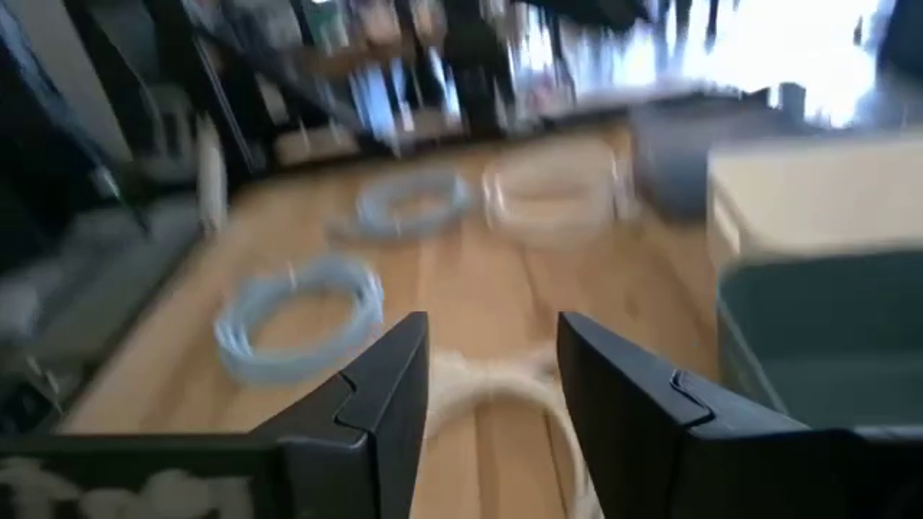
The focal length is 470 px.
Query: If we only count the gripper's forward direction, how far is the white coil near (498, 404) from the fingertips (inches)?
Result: 6.1 inches
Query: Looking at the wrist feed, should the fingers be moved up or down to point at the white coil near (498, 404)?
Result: down
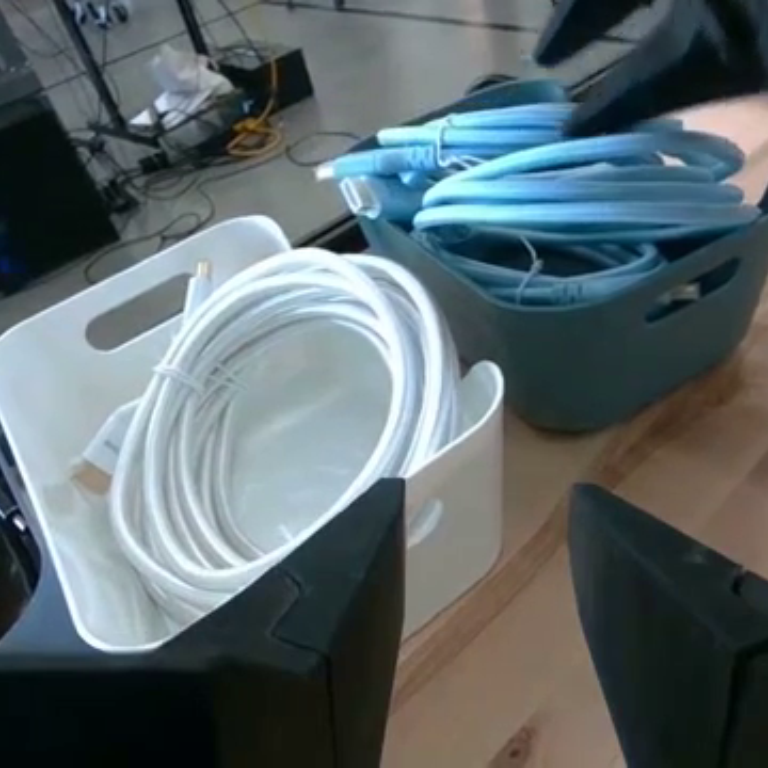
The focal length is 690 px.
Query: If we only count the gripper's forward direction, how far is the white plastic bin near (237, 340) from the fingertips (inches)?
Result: 7.3 inches
